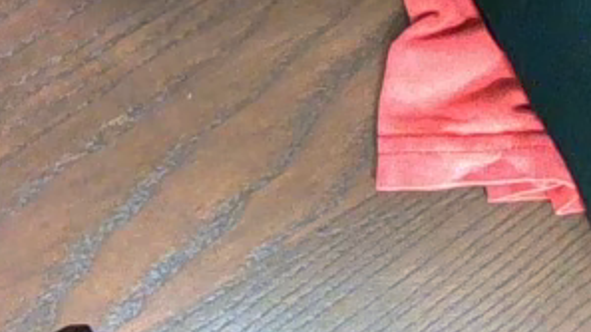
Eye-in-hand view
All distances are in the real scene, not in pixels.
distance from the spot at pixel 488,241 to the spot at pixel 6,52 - 17.1 centimeters
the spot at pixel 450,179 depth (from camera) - 21.8 centimeters
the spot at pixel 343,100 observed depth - 22.1 centimeters
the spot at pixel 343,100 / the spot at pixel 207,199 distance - 5.6 centimeters
